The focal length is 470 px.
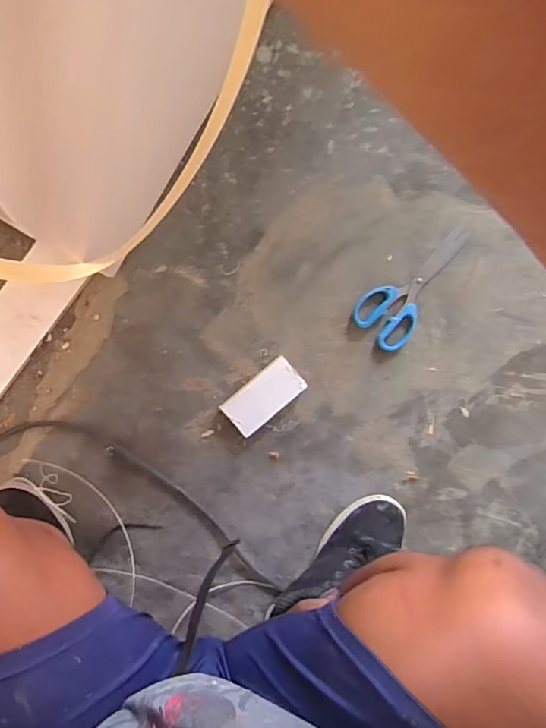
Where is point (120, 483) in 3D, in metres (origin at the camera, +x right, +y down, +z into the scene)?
(-0.215, 0.168, 0.642)

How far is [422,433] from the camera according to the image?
2.312ft

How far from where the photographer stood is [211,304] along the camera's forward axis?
0.631 m

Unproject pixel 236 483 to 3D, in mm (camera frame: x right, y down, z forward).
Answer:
(-53, 171, 665)

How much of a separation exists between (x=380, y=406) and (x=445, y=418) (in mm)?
101

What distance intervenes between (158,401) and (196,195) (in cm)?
27.1

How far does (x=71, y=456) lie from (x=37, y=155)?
0.475m

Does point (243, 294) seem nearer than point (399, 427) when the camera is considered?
Yes

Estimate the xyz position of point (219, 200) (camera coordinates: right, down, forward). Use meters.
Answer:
(-0.070, -0.210, 0.619)

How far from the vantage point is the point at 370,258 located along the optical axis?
66.2cm

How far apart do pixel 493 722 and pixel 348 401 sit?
42.8cm

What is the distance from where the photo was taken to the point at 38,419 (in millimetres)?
612

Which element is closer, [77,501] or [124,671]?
[124,671]

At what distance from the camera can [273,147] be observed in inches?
24.59

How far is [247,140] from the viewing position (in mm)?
619

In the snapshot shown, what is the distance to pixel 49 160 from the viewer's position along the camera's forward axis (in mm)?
266

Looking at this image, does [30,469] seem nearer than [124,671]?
No

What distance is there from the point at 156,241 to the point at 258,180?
15.5 centimetres

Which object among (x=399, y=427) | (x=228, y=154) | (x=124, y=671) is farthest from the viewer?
(x=399, y=427)

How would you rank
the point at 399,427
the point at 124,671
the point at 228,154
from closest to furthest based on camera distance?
the point at 124,671, the point at 228,154, the point at 399,427

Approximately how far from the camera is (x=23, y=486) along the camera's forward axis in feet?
1.936

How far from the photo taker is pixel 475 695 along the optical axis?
0.285 meters

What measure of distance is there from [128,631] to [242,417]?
1.027 ft
